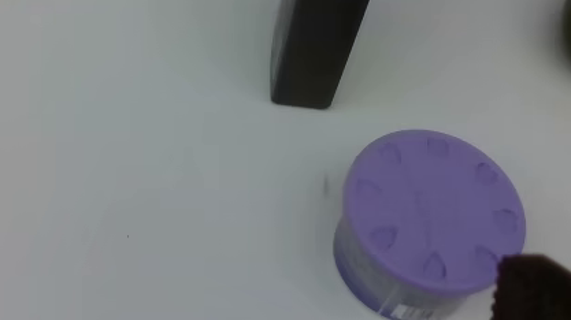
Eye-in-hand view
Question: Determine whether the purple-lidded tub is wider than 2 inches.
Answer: Yes

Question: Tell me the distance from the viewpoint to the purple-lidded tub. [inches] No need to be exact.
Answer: 14 inches

